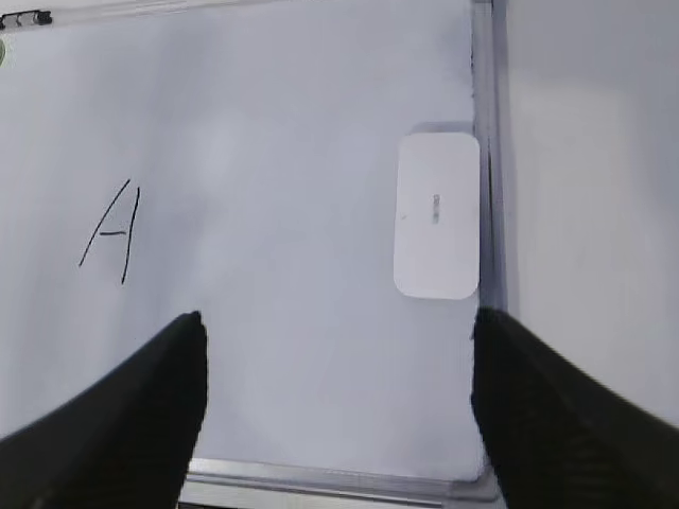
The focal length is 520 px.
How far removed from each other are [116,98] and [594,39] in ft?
1.455

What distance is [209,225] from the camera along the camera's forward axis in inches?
18.24

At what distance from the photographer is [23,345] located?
47.4cm

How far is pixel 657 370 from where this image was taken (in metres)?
0.363

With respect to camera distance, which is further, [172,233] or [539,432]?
[172,233]

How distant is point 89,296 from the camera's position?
0.471 m

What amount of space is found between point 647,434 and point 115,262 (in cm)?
47.2

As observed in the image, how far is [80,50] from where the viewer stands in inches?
21.53

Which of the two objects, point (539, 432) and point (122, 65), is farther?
point (122, 65)

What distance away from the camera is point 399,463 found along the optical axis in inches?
14.86

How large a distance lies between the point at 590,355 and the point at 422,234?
146 mm

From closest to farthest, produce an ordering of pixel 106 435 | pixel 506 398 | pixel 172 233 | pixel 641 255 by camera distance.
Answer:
pixel 106 435
pixel 506 398
pixel 641 255
pixel 172 233

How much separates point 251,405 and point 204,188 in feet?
0.641

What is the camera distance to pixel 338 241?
1.423 feet

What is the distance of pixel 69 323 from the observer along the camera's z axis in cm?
46.9

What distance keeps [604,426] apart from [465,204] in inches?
13.11

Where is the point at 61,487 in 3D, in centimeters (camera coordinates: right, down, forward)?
(-3.3, 2.9, 6.1)

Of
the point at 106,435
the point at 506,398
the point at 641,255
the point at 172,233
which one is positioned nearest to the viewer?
the point at 106,435

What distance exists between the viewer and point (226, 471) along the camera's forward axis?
0.402 meters

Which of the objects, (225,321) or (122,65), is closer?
(225,321)

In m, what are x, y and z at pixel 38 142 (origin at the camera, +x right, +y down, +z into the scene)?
(-0.305, -0.093, 0.528)

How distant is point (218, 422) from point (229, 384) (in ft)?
0.098

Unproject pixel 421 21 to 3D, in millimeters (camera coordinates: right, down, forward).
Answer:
(72, -192, 471)
